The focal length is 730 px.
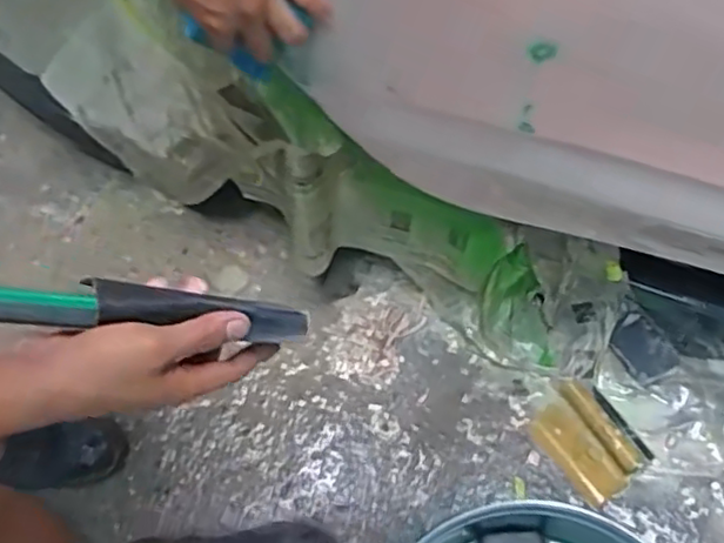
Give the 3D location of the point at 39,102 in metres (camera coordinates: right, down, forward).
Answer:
(-0.496, -0.258, 1.151)

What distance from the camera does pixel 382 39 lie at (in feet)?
2.026

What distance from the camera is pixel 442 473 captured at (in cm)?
95.6

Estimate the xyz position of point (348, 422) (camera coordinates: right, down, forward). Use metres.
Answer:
(-0.018, 0.209, 1.002)

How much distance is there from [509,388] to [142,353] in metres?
0.661

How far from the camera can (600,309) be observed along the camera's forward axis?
1.010 metres

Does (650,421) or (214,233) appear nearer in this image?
(650,421)

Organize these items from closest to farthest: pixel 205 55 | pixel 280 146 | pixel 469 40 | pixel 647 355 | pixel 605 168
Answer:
1. pixel 469 40
2. pixel 605 168
3. pixel 205 55
4. pixel 280 146
5. pixel 647 355

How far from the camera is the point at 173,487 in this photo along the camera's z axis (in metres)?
0.982

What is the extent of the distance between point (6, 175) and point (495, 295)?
2.742 ft

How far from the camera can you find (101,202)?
1215mm

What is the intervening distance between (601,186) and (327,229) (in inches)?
15.94

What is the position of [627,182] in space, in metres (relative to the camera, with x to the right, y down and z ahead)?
(0.240, -0.080, 0.660)

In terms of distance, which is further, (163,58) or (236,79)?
(163,58)

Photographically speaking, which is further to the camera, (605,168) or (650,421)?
(650,421)

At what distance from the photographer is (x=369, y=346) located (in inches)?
41.68

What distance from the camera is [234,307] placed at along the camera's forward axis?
0.500m

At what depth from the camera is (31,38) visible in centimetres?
98.8

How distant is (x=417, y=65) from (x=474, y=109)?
6.4cm

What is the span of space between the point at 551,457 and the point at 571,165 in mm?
457

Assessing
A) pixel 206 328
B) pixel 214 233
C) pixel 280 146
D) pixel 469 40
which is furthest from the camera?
pixel 214 233

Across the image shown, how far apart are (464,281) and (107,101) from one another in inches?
21.79

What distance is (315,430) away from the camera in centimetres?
100.4
